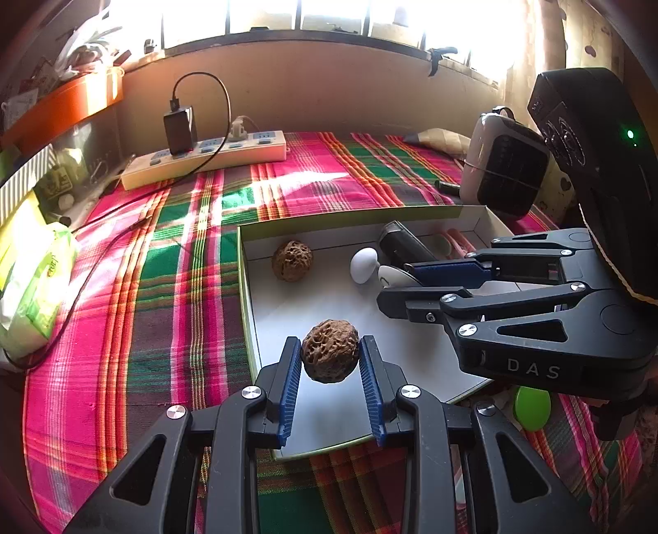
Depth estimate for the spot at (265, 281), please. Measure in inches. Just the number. 7.0
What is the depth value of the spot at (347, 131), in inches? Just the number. 19.2
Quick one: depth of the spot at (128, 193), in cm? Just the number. 26.3
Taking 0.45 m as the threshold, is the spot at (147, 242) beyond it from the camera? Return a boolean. False
